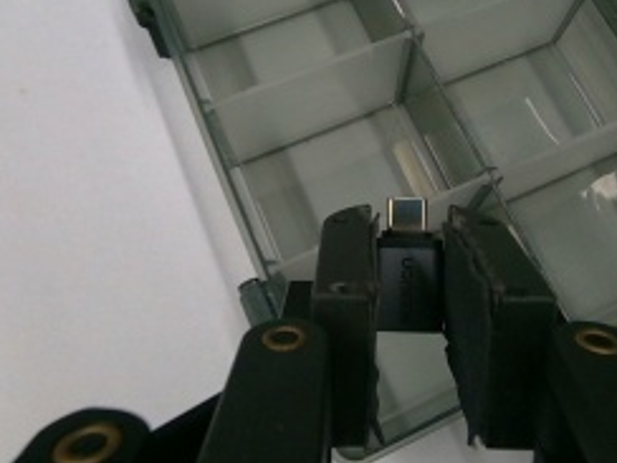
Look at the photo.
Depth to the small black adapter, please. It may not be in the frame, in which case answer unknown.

0.089 metres

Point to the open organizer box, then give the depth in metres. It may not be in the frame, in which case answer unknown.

<524, 69>, 0.193 metres

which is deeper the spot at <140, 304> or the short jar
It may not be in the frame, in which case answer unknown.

unknown

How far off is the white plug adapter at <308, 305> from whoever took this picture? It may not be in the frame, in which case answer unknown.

unknown

